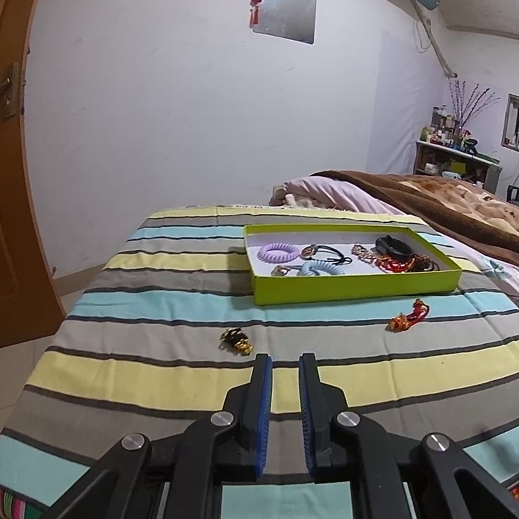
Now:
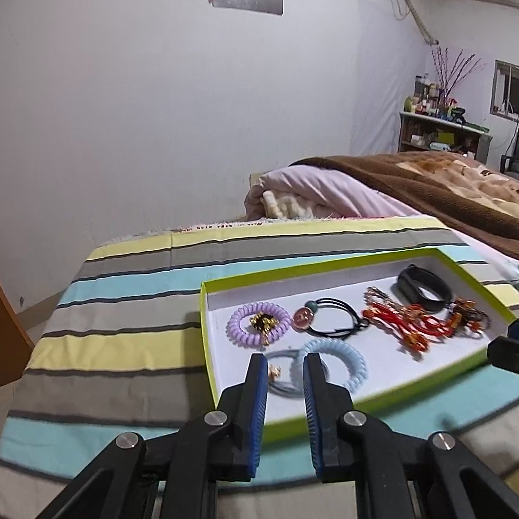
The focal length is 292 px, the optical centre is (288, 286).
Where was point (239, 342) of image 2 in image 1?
[265, 260]
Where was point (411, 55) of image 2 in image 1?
[430, 87]
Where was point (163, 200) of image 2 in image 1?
[195, 199]
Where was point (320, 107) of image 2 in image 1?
[341, 131]
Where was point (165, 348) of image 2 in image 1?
[215, 261]
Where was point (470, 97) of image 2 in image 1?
[484, 130]
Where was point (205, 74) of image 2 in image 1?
[242, 92]
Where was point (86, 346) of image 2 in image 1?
[155, 259]
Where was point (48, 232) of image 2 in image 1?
[88, 212]
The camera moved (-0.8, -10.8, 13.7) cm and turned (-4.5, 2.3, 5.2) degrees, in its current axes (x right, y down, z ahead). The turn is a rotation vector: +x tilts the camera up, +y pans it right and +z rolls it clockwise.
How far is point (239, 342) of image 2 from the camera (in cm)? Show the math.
Match in image 1: (265, 260)
Lens distortion: small
With the camera's turn undone = (265, 260) rotated by (4.5, -2.3, -5.2) degrees = (250, 239)
Disparity in y = 239 - 342 = -103 px
Pixels from centre = 239 - 286 = -47 px
Depth = (focal length * move down - pixels from centre * move ahead) / disparity = (292 * (-10.8) - (-47) * 13.7) / (-103) = (-3153.6 - (-643.9)) / (-103) = -2509.7 / (-103) = 24.4 cm
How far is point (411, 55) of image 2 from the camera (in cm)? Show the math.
Match in image 1: (430, 87)
Lens distortion: too large to triangulate
Depth by eye ≈ 173.4 cm
